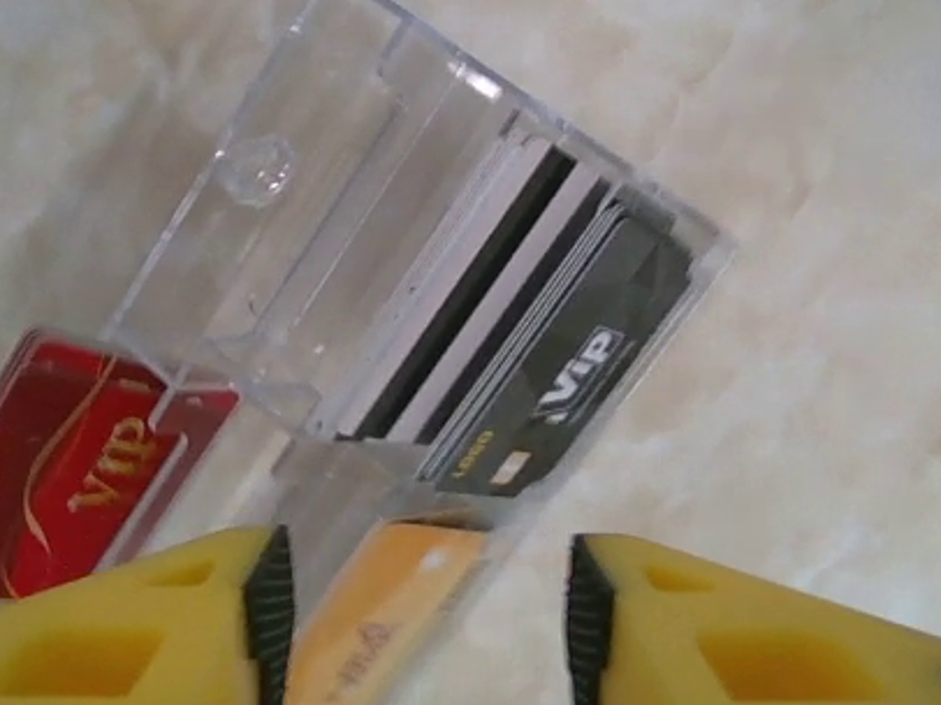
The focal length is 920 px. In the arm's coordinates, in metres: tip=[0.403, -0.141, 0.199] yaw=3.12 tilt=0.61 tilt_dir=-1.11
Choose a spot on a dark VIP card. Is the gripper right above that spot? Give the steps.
Dark VIP card: pixel (564, 372)
Going straight down, the gripper lands at: (625, 407)
Offset right in the image: about -0.012 m
Offset up in the image: about 0.013 m
Image right, in the arm's axes = (cos(yaw), sin(yaw)) = (cos(3.12), sin(3.12)) = (-1.000, 0.022)
Image up, in the arm's axes = (-sin(yaw), cos(yaw)) = (-0.022, -1.000)
Move = offset right * image right + offset up * image up = -0.012 * (-1.000, 0.022) + 0.013 * (-0.022, -1.000) = (0.012, -0.013) m
Target = tip + move = (0.403, -0.141) + (0.012, -0.013) = (0.415, -0.154) m
Distance to move = sqrt(0.012^2 + (-0.013)^2) = 0.018 m
Lined up (within 0.02 m)? 0.018 < 0.02, so yes
